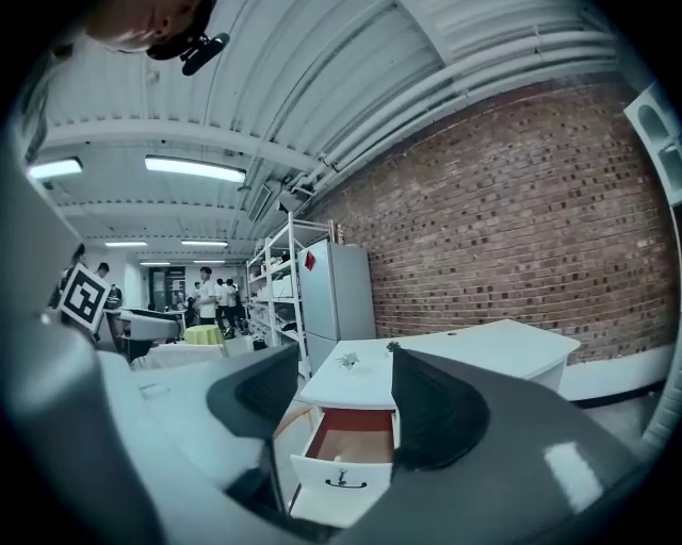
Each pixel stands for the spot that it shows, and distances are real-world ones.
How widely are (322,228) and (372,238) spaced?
711mm

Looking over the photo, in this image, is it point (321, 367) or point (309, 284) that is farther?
point (309, 284)

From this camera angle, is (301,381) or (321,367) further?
(301,381)

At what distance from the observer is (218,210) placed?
2.761 metres

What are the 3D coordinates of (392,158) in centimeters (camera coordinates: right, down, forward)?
(51.7, -114.6, 141.6)

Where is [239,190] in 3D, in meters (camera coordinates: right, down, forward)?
(-1.348, -1.041, 1.765)

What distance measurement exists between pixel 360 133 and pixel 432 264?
1338mm

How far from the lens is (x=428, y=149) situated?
1.131 metres

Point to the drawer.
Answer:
(344, 457)

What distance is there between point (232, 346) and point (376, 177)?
158.66 inches

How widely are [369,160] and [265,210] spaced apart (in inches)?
80.57

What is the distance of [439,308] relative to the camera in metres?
1.165

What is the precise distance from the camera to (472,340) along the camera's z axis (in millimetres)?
676

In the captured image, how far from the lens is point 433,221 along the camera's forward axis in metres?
1.185

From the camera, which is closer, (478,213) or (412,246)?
(478,213)

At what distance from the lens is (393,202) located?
1.452 meters

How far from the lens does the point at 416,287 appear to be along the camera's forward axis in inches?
51.93

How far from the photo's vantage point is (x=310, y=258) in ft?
4.699
